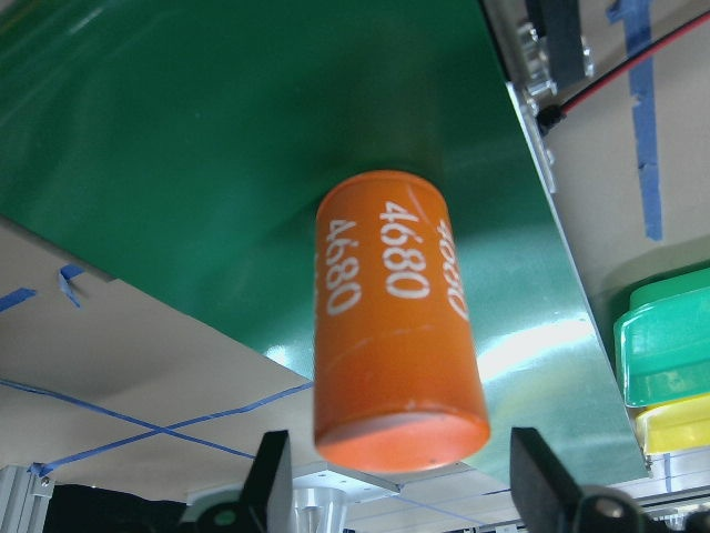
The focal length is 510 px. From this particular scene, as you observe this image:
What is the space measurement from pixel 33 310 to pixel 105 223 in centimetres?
21.5

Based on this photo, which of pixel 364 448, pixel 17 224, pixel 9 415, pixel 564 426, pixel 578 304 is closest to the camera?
pixel 364 448

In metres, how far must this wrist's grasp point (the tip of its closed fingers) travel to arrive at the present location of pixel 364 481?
0.674

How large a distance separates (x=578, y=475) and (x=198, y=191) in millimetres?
577

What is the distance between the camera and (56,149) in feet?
0.459

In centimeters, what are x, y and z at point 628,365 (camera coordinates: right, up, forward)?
(24.1, -8.7, 45.8)

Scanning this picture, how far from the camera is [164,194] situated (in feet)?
0.518

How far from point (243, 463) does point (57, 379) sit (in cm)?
32.3

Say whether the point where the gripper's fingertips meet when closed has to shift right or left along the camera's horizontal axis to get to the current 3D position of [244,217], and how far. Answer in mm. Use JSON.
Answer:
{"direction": "left", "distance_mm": 50}

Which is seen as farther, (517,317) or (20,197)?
(517,317)

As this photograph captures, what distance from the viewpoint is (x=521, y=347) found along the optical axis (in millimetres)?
275

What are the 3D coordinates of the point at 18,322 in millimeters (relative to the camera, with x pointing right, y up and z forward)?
(-228, -36, 344)

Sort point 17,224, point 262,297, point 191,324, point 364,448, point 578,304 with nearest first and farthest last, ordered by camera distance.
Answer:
point 364,448
point 17,224
point 262,297
point 578,304
point 191,324

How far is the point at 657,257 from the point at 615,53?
0.185 m

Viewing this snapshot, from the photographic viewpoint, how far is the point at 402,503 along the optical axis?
1000 millimetres

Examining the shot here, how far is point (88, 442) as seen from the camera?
557 mm

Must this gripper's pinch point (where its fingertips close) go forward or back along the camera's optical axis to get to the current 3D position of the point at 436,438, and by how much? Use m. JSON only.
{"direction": "back", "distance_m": 0.025}

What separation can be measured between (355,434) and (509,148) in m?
0.094

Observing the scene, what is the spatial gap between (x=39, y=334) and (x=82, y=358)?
0.139ft

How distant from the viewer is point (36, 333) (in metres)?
0.357

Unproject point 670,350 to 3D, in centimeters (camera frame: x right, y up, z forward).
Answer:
(29.5, -7.7, 48.4)

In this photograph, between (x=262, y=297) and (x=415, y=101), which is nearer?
(x=415, y=101)

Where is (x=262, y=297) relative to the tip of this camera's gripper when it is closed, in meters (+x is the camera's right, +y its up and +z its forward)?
(-0.051, 0.046, 0.050)

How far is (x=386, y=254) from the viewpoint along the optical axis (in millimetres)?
143

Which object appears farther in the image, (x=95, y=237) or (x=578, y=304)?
(x=578, y=304)

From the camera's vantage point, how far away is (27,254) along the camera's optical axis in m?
0.287

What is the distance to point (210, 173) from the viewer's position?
0.501 ft
